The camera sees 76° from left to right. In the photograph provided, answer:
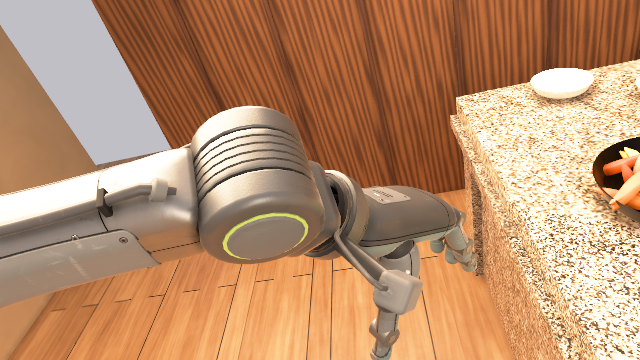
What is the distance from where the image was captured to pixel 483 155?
54.51 inches

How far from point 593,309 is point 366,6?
167.1 centimetres

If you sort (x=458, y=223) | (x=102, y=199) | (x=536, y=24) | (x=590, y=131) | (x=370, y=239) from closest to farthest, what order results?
(x=102, y=199)
(x=370, y=239)
(x=458, y=223)
(x=590, y=131)
(x=536, y=24)

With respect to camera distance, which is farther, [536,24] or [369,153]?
[369,153]

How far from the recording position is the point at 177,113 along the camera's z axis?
241.5cm

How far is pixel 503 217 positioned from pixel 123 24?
80.15 inches

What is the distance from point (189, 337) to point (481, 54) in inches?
86.15

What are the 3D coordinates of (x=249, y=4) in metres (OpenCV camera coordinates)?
(-0.353, -0.878, 2.040)

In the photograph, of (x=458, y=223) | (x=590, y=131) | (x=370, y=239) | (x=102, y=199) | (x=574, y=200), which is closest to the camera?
(x=102, y=199)

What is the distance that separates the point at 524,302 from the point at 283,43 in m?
1.630

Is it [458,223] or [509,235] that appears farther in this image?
[509,235]

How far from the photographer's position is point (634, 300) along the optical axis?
2.713 feet

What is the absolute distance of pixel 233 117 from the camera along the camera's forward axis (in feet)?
0.774

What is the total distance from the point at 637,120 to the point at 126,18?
2.254 m

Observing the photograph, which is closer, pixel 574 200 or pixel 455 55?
pixel 574 200

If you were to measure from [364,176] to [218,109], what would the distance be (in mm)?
992

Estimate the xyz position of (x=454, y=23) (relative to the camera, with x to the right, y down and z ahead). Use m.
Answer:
(0.669, -0.779, 2.028)

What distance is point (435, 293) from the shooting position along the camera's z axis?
2075 mm

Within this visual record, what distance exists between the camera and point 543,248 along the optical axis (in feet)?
3.224

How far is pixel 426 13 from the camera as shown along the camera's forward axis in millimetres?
2031

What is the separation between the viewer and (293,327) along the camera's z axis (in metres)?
2.125

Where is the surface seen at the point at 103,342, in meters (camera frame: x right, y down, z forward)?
(-1.259, 0.945, 2.370)

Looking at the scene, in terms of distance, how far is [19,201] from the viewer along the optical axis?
0.218 meters
